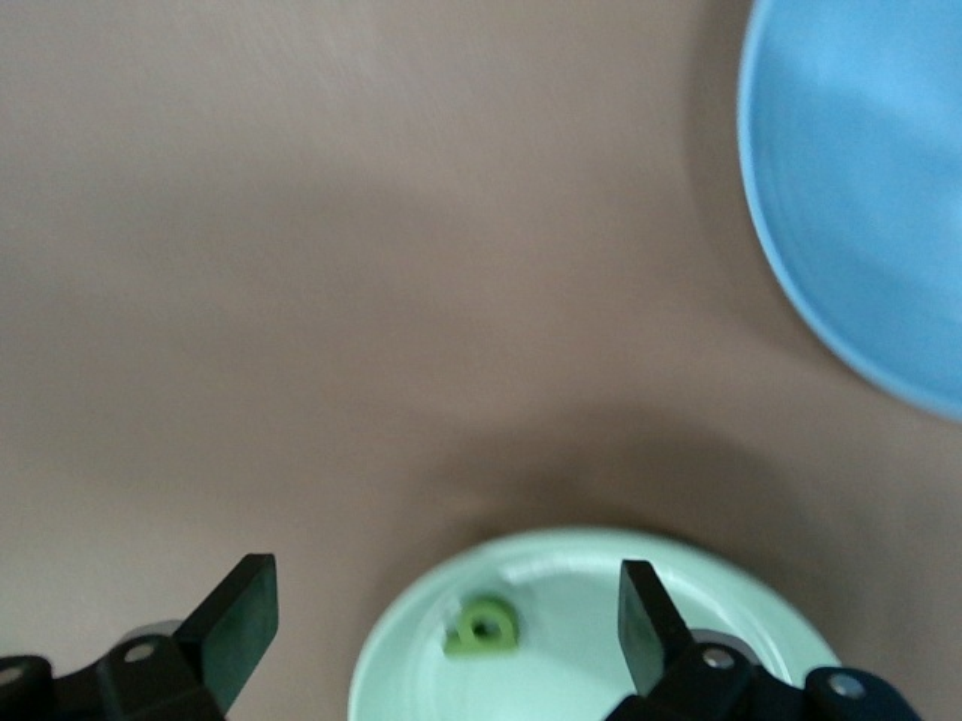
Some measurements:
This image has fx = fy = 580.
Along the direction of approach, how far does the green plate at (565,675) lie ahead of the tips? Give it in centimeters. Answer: Looks like 7.1 centimeters.
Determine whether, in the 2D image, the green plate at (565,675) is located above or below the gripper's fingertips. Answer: In the 2D image, the green plate at (565,675) is below the gripper's fingertips.
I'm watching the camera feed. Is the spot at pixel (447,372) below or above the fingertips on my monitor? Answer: The spot at pixel (447,372) appears above the fingertips in the shot.
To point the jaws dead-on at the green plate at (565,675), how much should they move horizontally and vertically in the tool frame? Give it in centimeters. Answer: The gripper should go 4.4 centimeters right and 7.3 centimeters down.
